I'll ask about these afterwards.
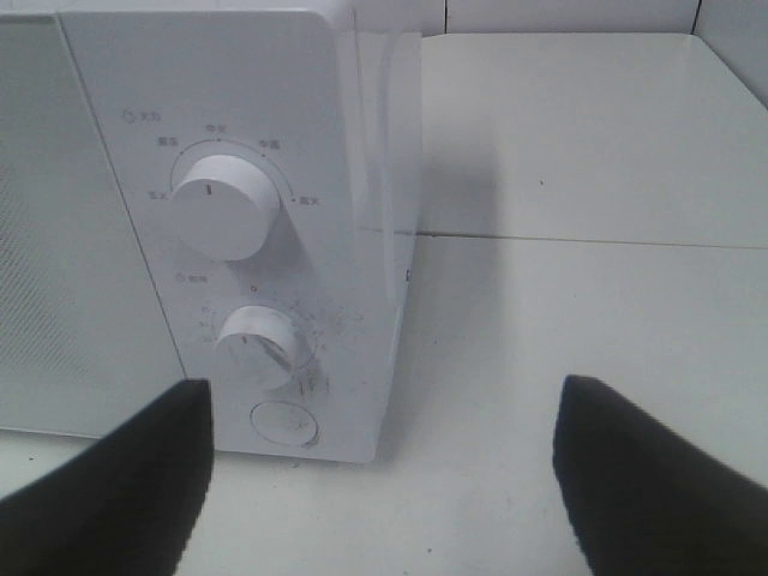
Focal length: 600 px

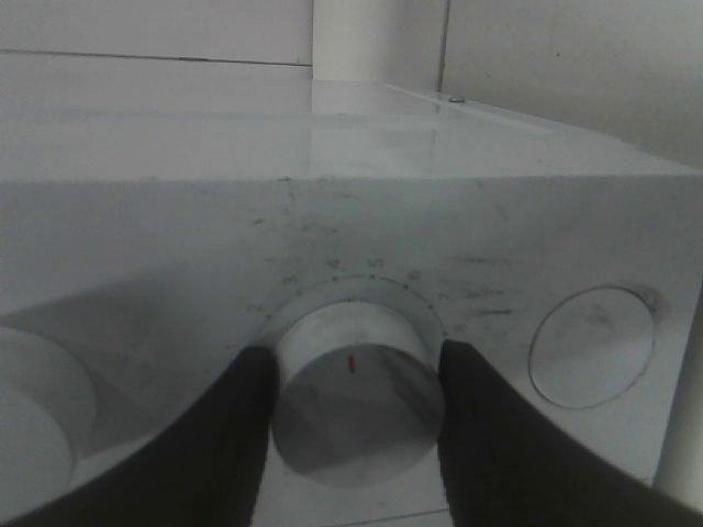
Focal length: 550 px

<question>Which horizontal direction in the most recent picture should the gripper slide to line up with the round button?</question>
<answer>right</answer>
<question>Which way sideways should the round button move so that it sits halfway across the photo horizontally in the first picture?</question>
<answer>right</answer>
